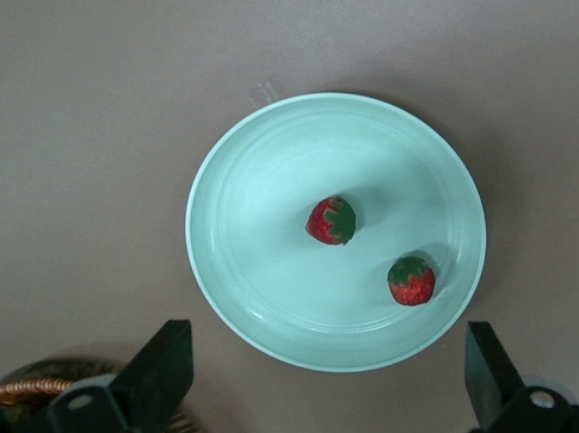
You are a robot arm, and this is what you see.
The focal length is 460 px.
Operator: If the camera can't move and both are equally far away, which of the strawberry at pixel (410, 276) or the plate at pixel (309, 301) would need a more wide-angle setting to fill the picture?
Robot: the plate
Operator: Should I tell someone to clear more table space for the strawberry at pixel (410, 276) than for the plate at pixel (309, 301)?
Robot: no
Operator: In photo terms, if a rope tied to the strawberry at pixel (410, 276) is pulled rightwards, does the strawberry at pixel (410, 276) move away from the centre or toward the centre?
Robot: away from the centre
